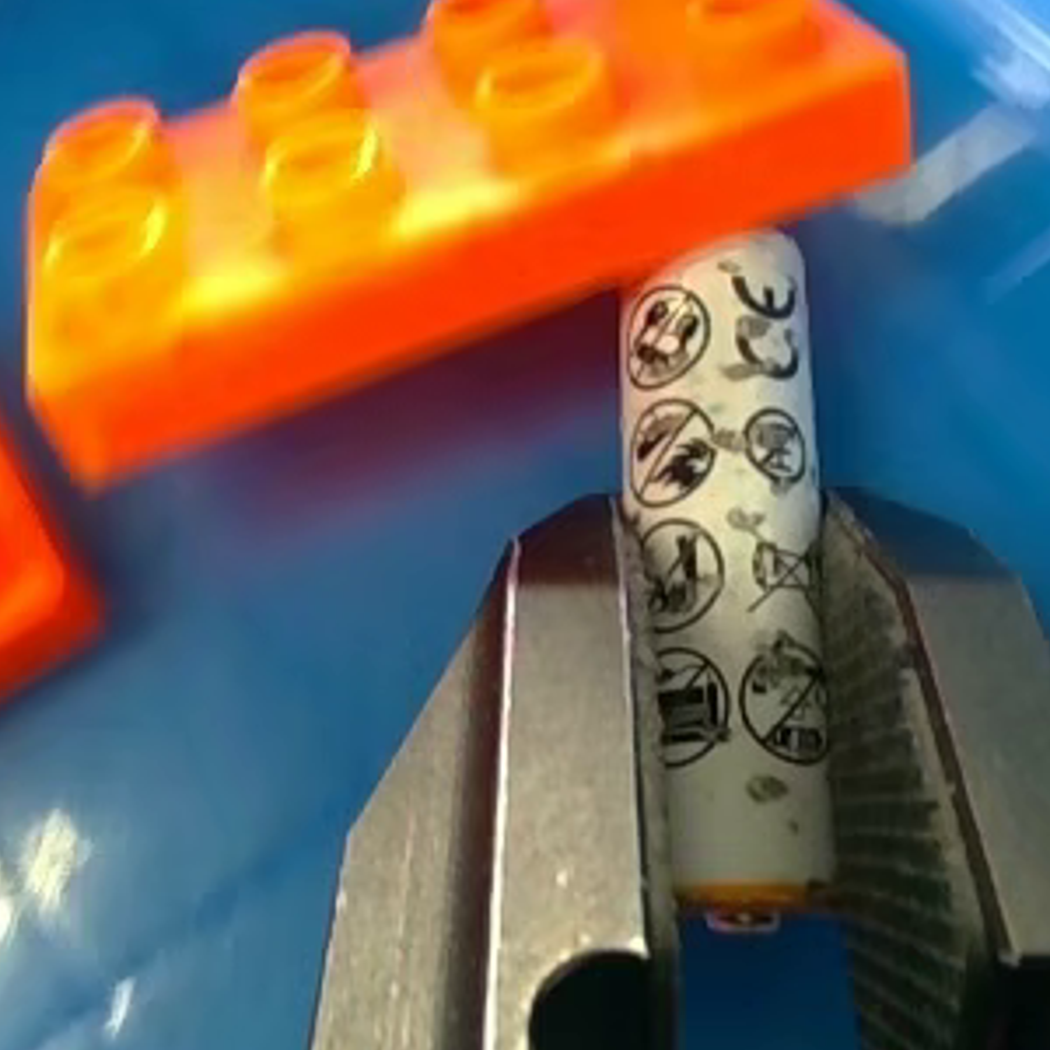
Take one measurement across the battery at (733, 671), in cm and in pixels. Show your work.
Real size ≈ 4.5 cm
Opposite edges: (704, 251), (751, 924)
Size in pixels = √((751 − 704)² + (924 − 251)²) = 675 px
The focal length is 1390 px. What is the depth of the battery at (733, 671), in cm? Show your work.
Distance = focal length × real size ÷ size in pixels = 1390 × 4.5 ÷ 675 = 9.3 cm
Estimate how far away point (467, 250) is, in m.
0.099
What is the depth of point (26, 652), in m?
0.102
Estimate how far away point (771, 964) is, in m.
0.091
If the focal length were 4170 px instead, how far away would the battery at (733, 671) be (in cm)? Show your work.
Distance = focal length × real size ÷ size in pixels = 4170 × 4.5 ÷ 675 = 27.8 cm
